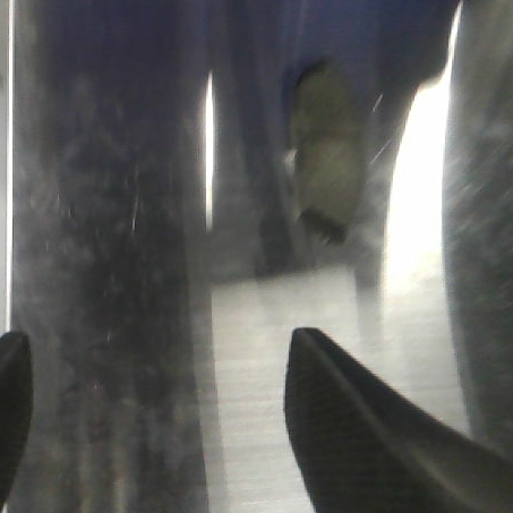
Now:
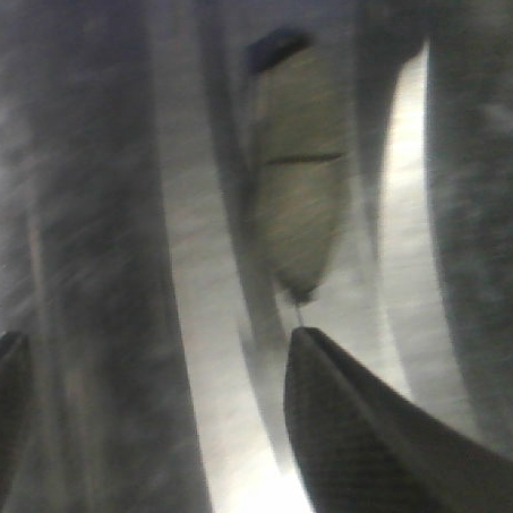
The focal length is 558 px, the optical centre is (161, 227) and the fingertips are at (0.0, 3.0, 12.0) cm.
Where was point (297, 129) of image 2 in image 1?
[323, 116]
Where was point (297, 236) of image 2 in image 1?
[326, 189]
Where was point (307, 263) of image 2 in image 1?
[334, 212]
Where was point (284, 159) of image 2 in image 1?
[313, 133]
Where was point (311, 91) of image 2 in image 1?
[334, 94]
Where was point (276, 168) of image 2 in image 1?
[308, 141]
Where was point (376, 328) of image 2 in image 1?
[393, 271]
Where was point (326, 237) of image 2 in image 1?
[350, 192]
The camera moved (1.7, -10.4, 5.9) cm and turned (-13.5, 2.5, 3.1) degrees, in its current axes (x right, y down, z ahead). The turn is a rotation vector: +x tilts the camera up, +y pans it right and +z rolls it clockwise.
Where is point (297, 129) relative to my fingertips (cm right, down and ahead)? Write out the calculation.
Match in image 1: (323, 116)
Lens distortion: small
With the camera's turn undone = (323, 116) rotated by (13.5, -2.5, -3.1) degrees = (298, -37)
Shift in y = -37 - 129 = -166 px
Pixels from centre = -37 - 227 = -264 px
Depth = (focal length * move down - pixels from centre * move ahead) / shift = (558 * (-10.4) - (-264) * 5.9) / (-166) = (-5803.2 - (-1557.6)) / (-166) = -4245.6 / (-166) = 25.6 cm
Right of the camera = (x - centre x) * depth / focal length = (297 - 161) * 25.6 / 558 = 6.2 cm
Down from the camera = (y - centre y) * depth / focal length = (129 - 227) * 25.6 / 558 = -4.5 cm
Offset = (right, down, depth) - fingertips = (6.2, -4.5, 25.6) - (0.0, 3.0, 12.0) = (6.2, -7.5, 13.6) cm
Between the fingers? no
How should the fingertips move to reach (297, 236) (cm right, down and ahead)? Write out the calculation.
Match in image 1: (326, 189)
Lens distortion: small
With the camera's turn undone = (326, 189) rotated by (13.5, -2.5, -3.1) degrees = (301, 45)
Shift in y = 45 - 236 = -191 px
Pixels from centre = 45 - 227 = -182 px
Depth = (focal length * move down - pixels from centre * move ahead) / shift = (558 * (-10.4) - (-182) * 5.9) / (-191) = (-5803.2 - (-1073.8)) / (-191) = -4729.4 / (-191) = 24.8 cm
Right of the camera = (x - centre x) * depth / focal length = (297 - 161) * 24.8 / 558 = 6.0 cm
Down from the camera = (y - centre y) * depth / focal length = (236 - 227) * 24.8 / 558 = 0.4 cm
Offset = (right, down, depth) - fingertips = (6.0, 0.4, 24.8) - (0.0, 3.0, 12.0) = (6.0, -2.6, 12.8) cm
Between the fingers? no
